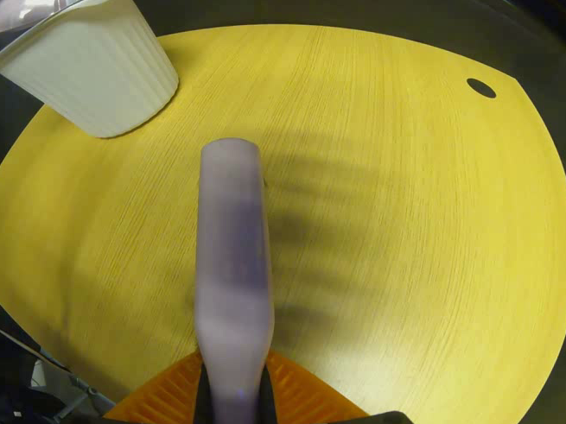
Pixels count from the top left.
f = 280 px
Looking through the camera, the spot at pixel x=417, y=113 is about 0.268 m away.
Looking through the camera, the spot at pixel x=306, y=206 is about 0.237 m away.
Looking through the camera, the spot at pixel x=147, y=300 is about 0.213 m away.
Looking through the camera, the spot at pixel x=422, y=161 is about 0.244 m away.
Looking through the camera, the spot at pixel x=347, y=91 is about 0.288 m away.
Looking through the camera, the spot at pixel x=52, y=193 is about 0.277 m away.
